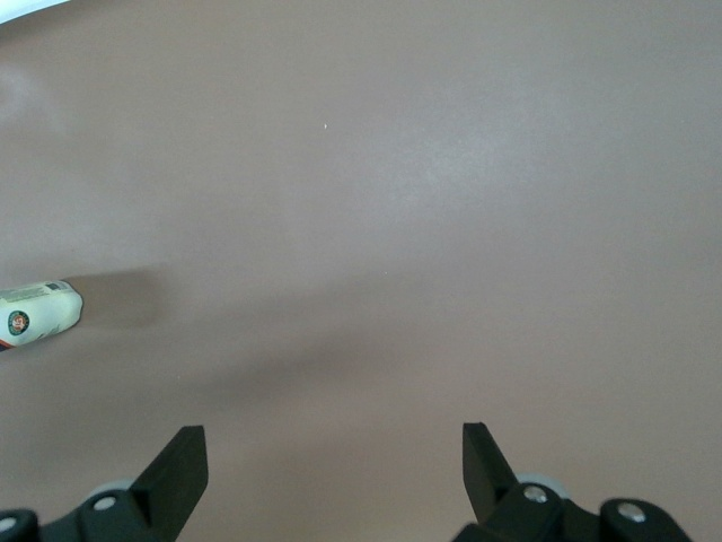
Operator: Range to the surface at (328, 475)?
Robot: roughly 63.0 centimetres
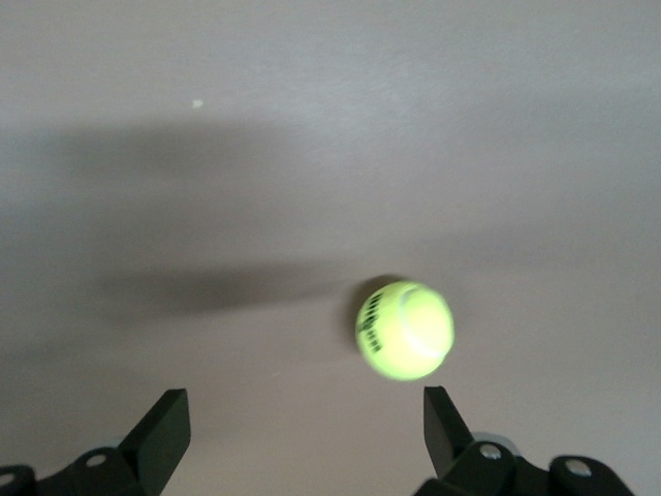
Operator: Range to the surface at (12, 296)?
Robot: roughly 26.7 centimetres
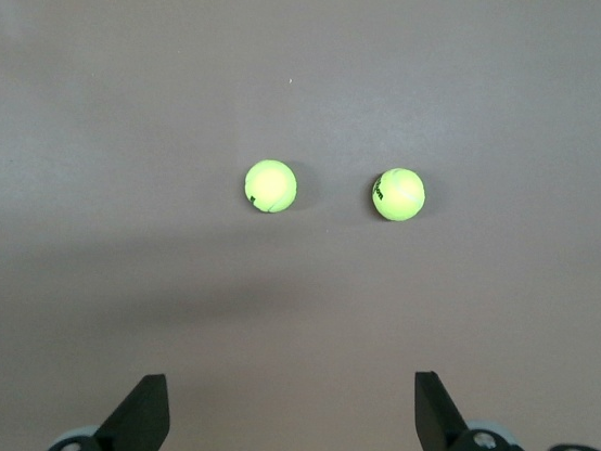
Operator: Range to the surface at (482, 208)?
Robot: roughly 57.5 centimetres
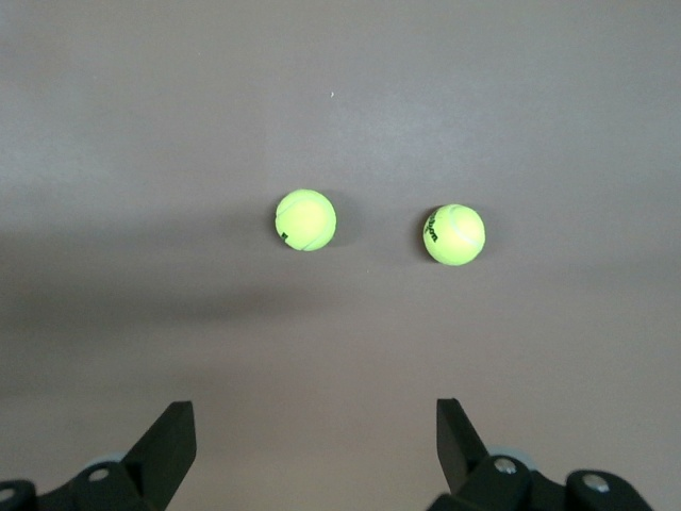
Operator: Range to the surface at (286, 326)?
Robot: roughly 51.2 centimetres
